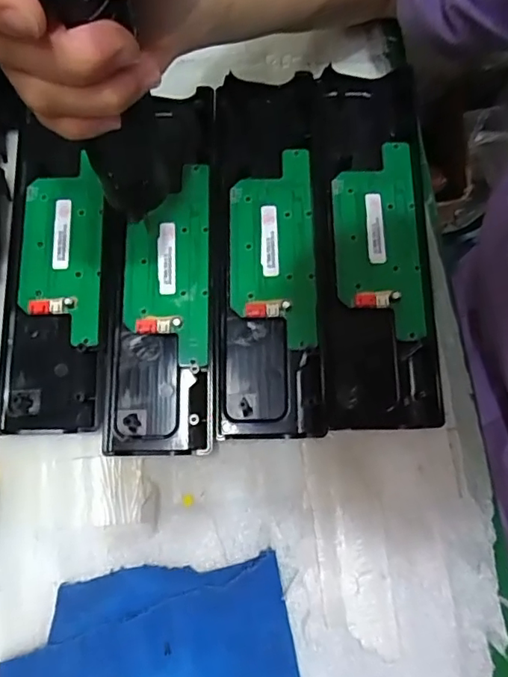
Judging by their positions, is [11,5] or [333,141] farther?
[333,141]

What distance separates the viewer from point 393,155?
36.9 centimetres

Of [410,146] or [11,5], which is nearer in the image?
[11,5]

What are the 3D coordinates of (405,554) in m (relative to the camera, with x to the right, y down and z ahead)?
(0.089, 0.127, 0.320)

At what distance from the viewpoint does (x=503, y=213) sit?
0.321 metres

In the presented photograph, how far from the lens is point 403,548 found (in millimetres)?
322

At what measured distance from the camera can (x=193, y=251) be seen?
358 mm

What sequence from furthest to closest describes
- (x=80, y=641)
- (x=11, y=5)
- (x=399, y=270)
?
(x=399, y=270), (x=80, y=641), (x=11, y=5)

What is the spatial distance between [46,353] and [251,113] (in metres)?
0.214

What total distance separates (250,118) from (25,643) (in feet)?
1.184

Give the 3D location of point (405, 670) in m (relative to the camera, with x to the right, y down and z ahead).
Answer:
(0.085, 0.187, 0.306)

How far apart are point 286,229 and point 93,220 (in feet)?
0.426

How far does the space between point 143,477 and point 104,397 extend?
0.181 feet

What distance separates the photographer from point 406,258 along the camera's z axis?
352mm

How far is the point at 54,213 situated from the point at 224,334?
14.3 cm

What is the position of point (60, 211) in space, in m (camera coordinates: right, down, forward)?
(-0.129, -0.085, 0.363)

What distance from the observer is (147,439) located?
338 millimetres

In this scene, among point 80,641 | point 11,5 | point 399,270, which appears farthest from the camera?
point 399,270

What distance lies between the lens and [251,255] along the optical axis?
14.00 inches

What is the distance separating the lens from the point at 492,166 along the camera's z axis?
44.81 inches

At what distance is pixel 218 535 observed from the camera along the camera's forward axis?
328mm

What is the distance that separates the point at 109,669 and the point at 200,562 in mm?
74

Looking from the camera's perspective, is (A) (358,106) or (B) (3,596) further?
(A) (358,106)
